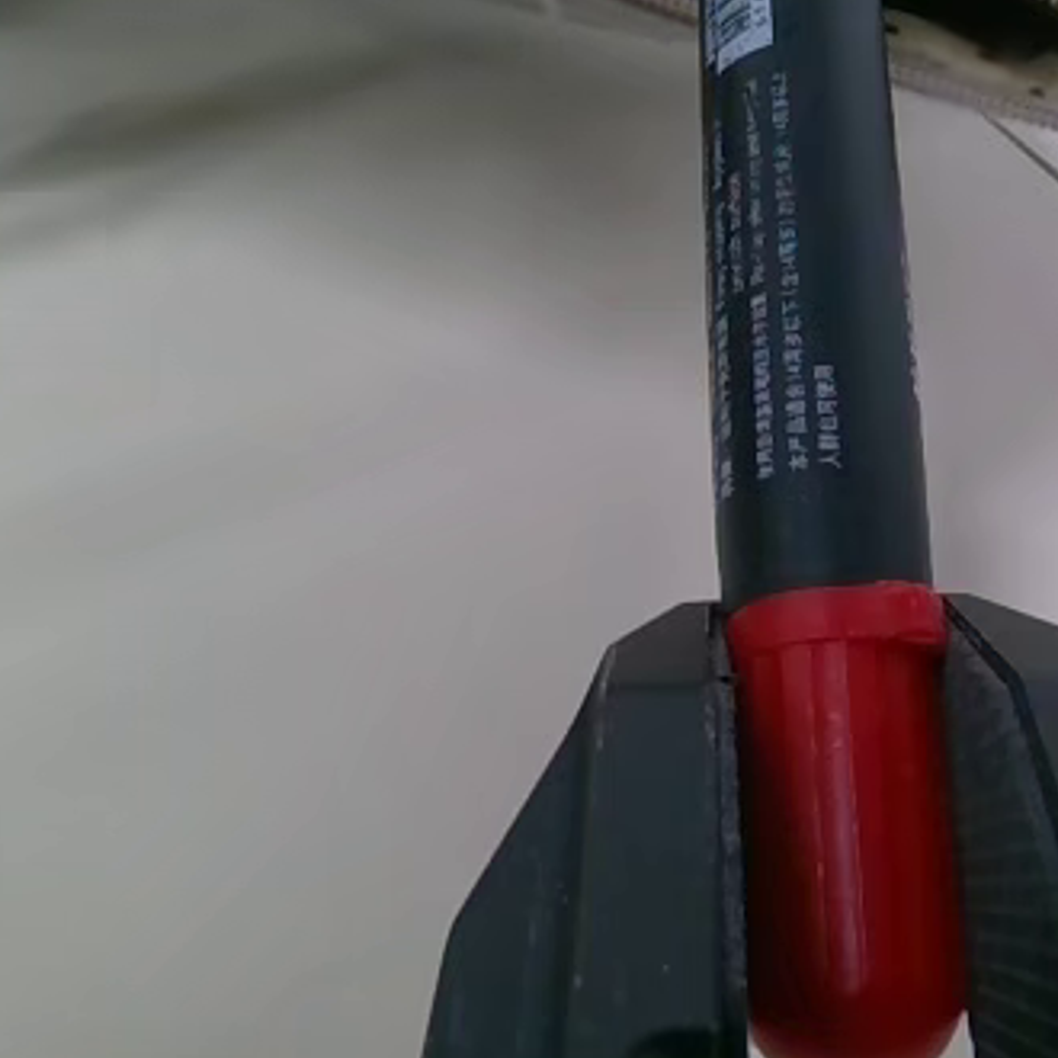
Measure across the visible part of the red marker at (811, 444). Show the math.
Actual span ≈ 1.5 cm
Edge pixels: (715, 451), (917, 437)
Apparent span = √((917 − 715)² + (451 − 437)²) = 202 px
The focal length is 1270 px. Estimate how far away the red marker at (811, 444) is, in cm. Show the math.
Depth = focal length × actual span ÷ apparent span = 1270 × 1.5 ÷ 202 = 9.4 cm
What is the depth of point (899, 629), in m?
0.087
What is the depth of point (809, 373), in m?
0.096
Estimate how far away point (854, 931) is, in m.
0.080
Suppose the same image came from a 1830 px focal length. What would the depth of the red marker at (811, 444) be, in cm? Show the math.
Depth = focal length × actual span ÷ apparent span = 1830 × 1.5 ÷ 202 = 13.6 cm
